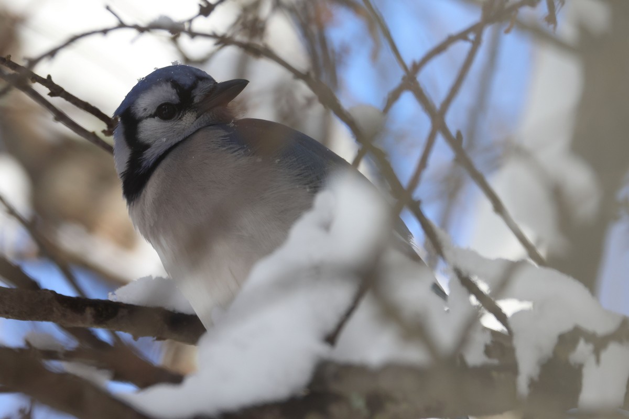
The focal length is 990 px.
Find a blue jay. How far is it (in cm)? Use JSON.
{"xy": [212, 180], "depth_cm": 37.6}
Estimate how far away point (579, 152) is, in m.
0.496
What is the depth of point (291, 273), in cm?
31.4
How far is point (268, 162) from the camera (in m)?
0.378
